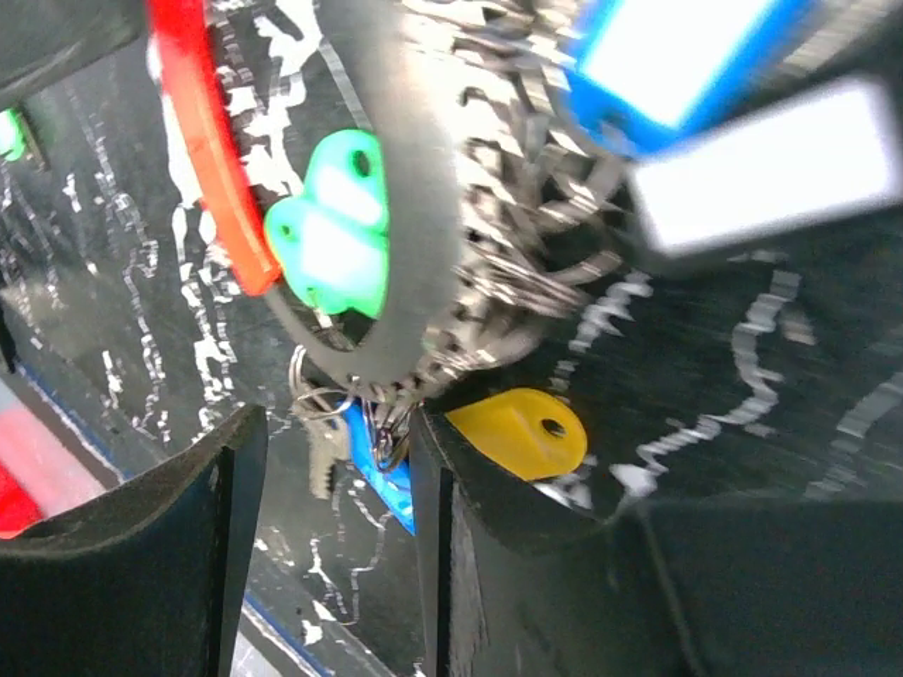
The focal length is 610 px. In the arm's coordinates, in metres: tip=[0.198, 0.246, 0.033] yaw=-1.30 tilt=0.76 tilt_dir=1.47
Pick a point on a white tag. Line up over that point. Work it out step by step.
White tag: at (803, 165)
Where the gripper would land: (373, 388)
Error right in the picture ~ 0.071 m
Error up in the picture ~ 0.075 m
Picture right, in the arm's axes = (cos(yaw), sin(yaw)) = (cos(-1.30), sin(-1.30)) = (0.267, -0.964)
Picture up, in the arm's axes = (-sin(yaw), cos(yaw)) = (0.964, 0.267)
Move = error right * picture right + error up * picture up = 0.071 * (0.267, -0.964) + 0.075 * (0.964, 0.267) = (0.091, -0.048) m
Goal = tip + move = (0.198, 0.246) + (0.091, -0.048) = (0.289, 0.198) m
Length of the move = sqrt(0.091**2 + (-0.048)**2) = 0.103 m
Lined up to begin with (within 0.02 m)? 0.103 >= 0.02, so no
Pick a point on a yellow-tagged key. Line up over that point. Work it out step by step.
Yellow-tagged key: at (521, 426)
Where the gripper would land: (373, 388)
Error right in the picture ~ 0.040 m
Error up in the picture ~ 0.011 m (measured in the arm's xy plane; from this camera angle, the point appears below the landing spot)
Picture right, in the arm's axes = (cos(yaw), sin(yaw)) = (cos(-1.30), sin(-1.30)) = (0.267, -0.964)
Picture up, in the arm's axes = (-sin(yaw), cos(yaw)) = (0.964, 0.267)
Move = error right * picture right + error up * picture up = 0.040 * (0.267, -0.964) + 0.011 * (0.964, 0.267) = (0.021, -0.036) m
Goal = tip + move = (0.198, 0.246) + (0.021, -0.036) = (0.219, 0.210) m
Length of the move = sqrt(0.021**2 + (-0.036)**2) = 0.042 m
Lined up to begin with (within 0.02 m)? 0.042 >= 0.02, so no
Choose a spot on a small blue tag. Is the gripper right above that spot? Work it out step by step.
Small blue tag: at (670, 57)
Where the gripper would land: (373, 388)
Error right in the picture ~ 0.052 m
Error up in the picture ~ 0.086 m
Picture right, in the arm's axes = (cos(yaw), sin(yaw)) = (cos(-1.30), sin(-1.30)) = (0.267, -0.964)
Picture up, in the arm's axes = (-sin(yaw), cos(yaw)) = (0.964, 0.267)
Move = error right * picture right + error up * picture up = 0.052 * (0.267, -0.964) + 0.086 * (0.964, 0.267) = (0.097, -0.027) m
Goal = tip + move = (0.198, 0.246) + (0.097, -0.027) = (0.295, 0.219) m
Length of the move = sqrt(0.097**2 + (-0.027)**2) = 0.101 m
Lined up (within 0.02 m)? 0.101 >= 0.02, so no
